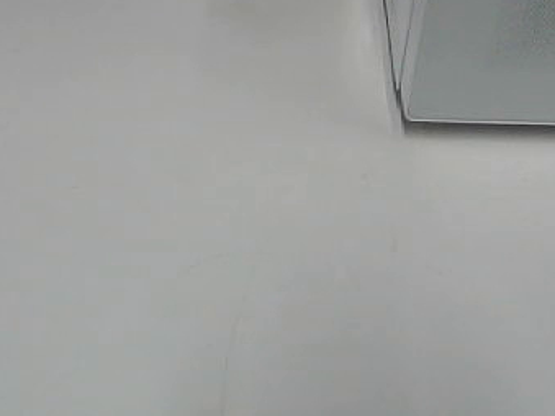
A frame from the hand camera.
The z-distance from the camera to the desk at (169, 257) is 0.464 m.
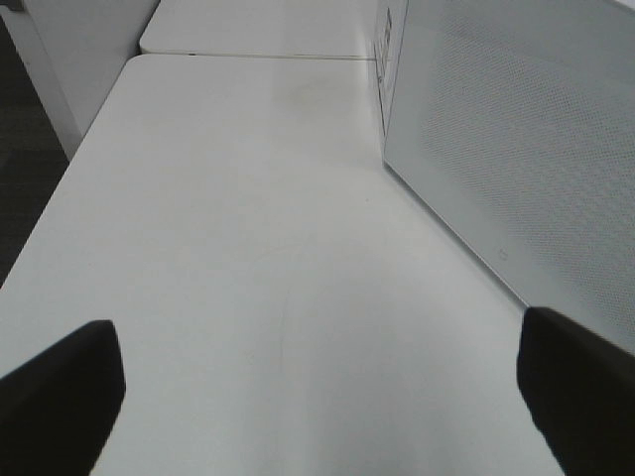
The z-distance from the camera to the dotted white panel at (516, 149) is 0.368 m.
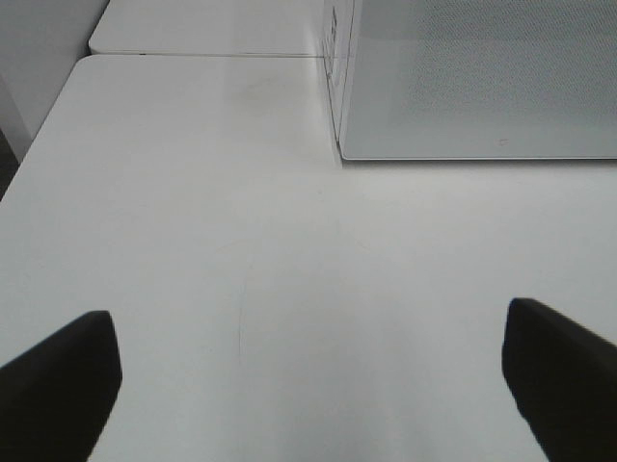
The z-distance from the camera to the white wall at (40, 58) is 0.570 m.
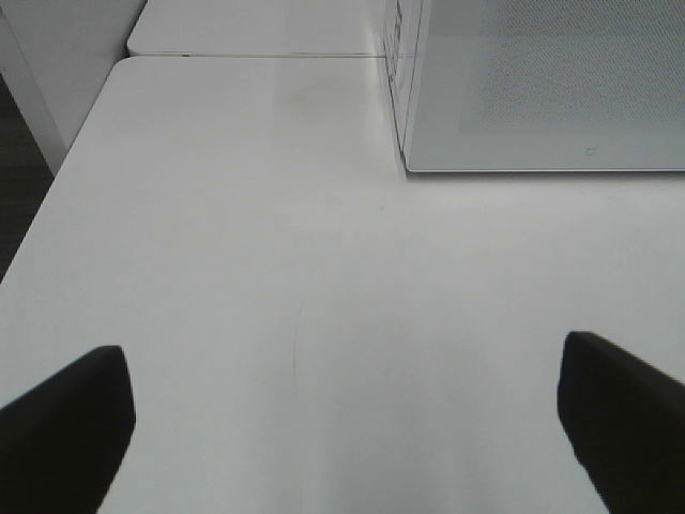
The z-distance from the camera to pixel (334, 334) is 0.420 m.
